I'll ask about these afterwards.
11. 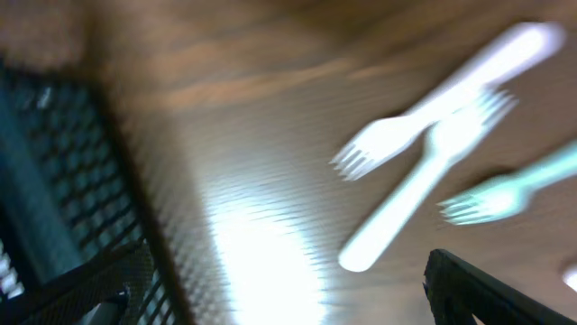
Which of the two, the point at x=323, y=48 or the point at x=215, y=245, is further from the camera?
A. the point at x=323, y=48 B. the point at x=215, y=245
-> B. the point at x=215, y=245
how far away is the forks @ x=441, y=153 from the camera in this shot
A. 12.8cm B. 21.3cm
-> B. 21.3cm
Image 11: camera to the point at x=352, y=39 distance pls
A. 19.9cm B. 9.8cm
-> A. 19.9cm
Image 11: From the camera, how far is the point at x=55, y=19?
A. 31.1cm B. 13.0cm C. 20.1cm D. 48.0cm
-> C. 20.1cm
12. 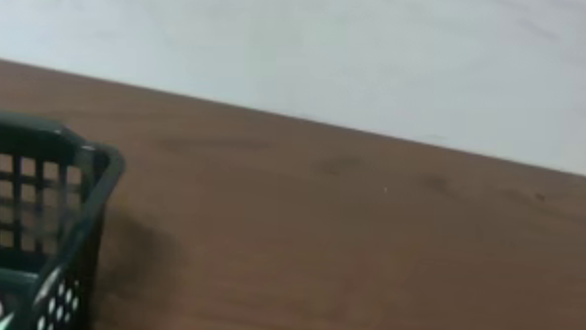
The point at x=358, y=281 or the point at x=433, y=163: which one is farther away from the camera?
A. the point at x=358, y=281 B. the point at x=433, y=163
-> B. the point at x=433, y=163
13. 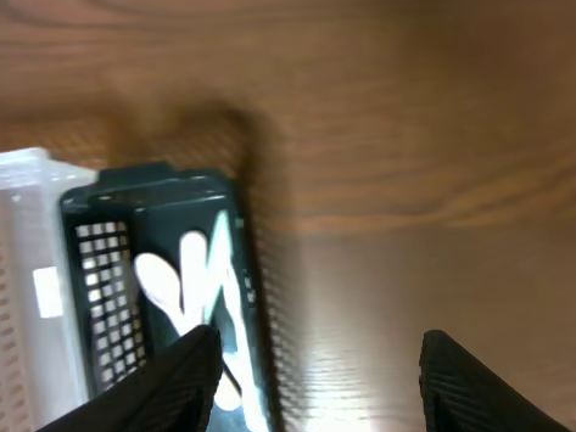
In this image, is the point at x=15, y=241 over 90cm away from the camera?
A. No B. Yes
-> A. No
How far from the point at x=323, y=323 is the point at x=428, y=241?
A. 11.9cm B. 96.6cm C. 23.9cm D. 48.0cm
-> A. 11.9cm
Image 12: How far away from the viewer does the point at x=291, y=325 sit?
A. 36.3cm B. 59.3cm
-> A. 36.3cm
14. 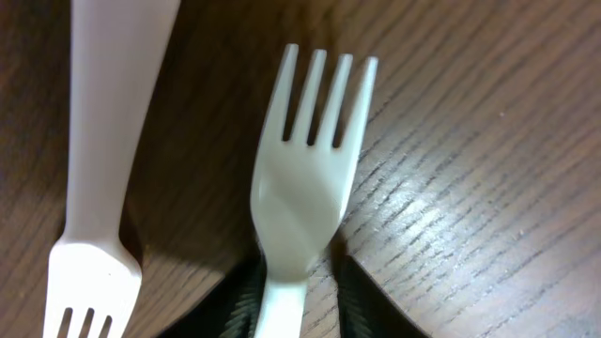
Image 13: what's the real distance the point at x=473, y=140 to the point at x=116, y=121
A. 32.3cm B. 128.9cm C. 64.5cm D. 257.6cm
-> A. 32.3cm
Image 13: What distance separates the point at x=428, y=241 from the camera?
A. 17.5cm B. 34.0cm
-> B. 34.0cm
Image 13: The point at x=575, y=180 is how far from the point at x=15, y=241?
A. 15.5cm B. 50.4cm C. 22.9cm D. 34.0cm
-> B. 50.4cm
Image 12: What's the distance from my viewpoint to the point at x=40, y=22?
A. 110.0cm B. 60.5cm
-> B. 60.5cm
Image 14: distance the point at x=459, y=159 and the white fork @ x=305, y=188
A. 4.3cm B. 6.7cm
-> A. 4.3cm
